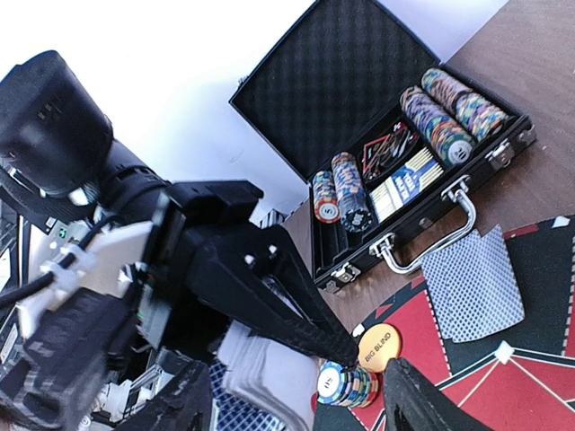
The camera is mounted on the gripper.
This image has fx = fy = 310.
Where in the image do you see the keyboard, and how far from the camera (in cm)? Not visible.
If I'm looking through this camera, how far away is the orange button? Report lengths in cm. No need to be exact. 26 centimetres.
